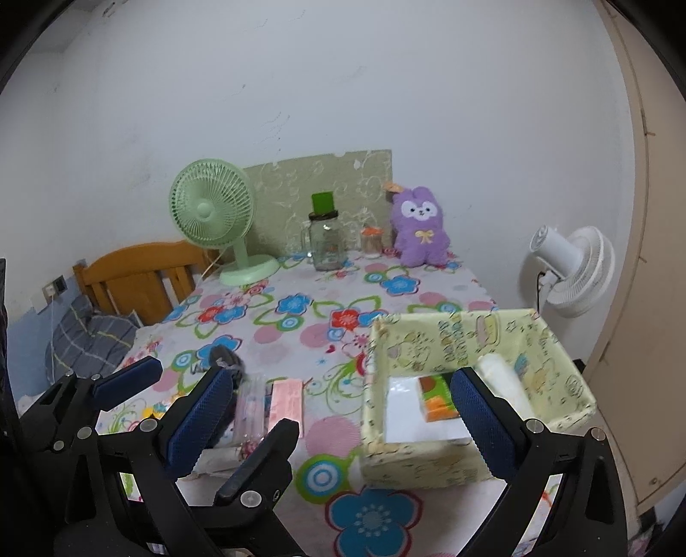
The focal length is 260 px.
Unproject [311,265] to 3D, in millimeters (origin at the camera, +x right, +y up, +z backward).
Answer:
(-76, 74, -691)

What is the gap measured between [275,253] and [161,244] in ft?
1.41

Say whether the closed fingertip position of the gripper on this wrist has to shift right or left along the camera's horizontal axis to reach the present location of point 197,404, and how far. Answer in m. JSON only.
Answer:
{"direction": "left", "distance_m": 0.053}

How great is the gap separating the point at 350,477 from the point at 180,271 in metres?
0.86

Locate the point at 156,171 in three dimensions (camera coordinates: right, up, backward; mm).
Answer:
(-622, 412, -658)

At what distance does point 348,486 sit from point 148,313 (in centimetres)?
108.2

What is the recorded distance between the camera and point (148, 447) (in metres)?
0.05

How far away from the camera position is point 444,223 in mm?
703

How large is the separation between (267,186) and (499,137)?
69.2 centimetres

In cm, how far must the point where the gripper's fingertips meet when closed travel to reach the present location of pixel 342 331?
29.5

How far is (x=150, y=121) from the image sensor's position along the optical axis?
1.860 ft

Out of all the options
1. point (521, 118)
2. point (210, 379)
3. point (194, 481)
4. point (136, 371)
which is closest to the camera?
point (210, 379)

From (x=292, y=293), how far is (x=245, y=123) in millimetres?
510

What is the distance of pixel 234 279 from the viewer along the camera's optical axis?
638 millimetres

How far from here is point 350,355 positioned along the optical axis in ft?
1.22

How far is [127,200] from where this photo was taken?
70.2cm

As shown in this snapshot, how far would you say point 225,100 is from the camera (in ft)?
1.83

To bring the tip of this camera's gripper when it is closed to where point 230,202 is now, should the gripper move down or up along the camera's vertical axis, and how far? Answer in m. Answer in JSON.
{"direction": "up", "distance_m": 0.229}

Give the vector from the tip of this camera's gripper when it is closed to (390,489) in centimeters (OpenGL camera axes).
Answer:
(4.5, -14.4, -6.3)

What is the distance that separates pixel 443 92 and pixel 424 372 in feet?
2.29

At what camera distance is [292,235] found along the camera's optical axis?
0.76 metres

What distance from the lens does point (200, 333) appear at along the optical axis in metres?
0.46

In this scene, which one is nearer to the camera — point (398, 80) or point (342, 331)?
point (342, 331)

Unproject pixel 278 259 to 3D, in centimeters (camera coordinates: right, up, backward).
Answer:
(-18.3, 10.2, -76.3)

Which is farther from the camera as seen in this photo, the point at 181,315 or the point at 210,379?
the point at 181,315

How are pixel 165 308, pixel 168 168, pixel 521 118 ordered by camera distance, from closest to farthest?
pixel 521 118
pixel 168 168
pixel 165 308
